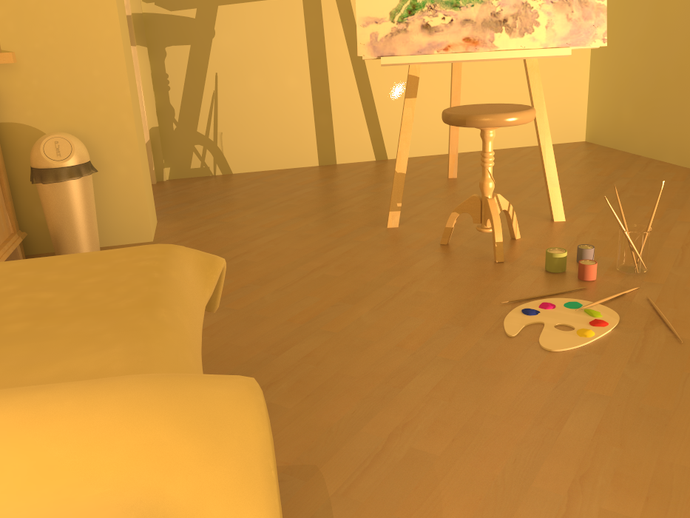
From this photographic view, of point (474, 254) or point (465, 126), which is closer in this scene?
point (465, 126)

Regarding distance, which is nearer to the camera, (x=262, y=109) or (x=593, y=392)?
(x=593, y=392)

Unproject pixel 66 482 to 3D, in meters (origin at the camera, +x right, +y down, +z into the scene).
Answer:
(-0.28, 0.22, 0.66)

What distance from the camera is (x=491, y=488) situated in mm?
1270

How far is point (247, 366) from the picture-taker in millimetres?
1791

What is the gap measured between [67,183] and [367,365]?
58.4 inches

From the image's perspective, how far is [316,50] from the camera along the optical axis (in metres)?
4.20

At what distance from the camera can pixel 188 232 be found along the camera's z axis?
3.06 metres

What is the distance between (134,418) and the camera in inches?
27.7

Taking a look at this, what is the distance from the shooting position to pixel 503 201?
2.60 meters

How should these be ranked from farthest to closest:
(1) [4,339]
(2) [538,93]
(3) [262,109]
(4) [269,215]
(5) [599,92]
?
1. (5) [599,92]
2. (3) [262,109]
3. (4) [269,215]
4. (2) [538,93]
5. (1) [4,339]

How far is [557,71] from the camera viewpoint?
4589mm

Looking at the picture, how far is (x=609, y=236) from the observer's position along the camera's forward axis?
2.68m

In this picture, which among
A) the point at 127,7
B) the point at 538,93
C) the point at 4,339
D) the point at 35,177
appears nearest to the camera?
the point at 4,339

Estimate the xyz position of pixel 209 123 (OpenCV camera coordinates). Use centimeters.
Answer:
(-87, -87, 421)

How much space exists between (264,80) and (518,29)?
1.92 m

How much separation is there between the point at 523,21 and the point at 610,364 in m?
1.65

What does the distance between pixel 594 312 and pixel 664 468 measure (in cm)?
72

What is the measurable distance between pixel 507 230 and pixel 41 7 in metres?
2.10

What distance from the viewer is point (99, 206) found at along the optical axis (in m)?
2.86

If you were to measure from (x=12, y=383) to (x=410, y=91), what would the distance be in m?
2.30

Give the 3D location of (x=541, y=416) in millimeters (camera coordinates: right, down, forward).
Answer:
(447, 357, 1489)

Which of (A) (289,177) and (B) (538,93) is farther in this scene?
(A) (289,177)
